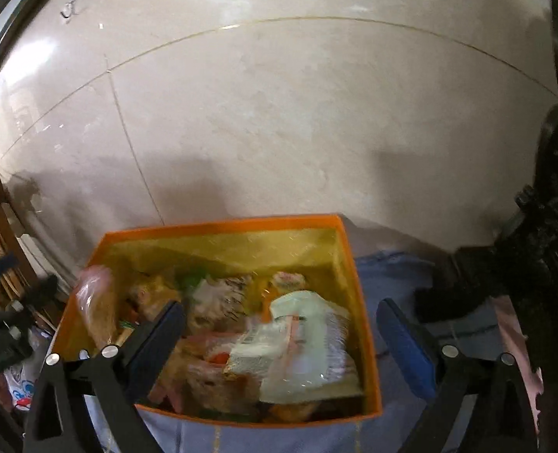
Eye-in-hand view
Prompt: Order the surface at 323,366 and the surface at 433,163 by distance to the camera: which is closest?
Response: the surface at 323,366

Prompt: From this vantage point, how far off is the surface at 461,289? Report lengths in m. Round it.
Response: roughly 0.22 metres

Prompt: Please report the distance between the lens and the surface at 186,375. Report lengths in m. Round it.
Response: roughly 0.19 metres

Prompt: Work out which of the surface at 298,203 and the surface at 309,75 is closer to the camera.
Response: the surface at 309,75

Prompt: depth of the surface at 298,260
Report lengths in m. Round it.
Response: roughly 0.32 metres

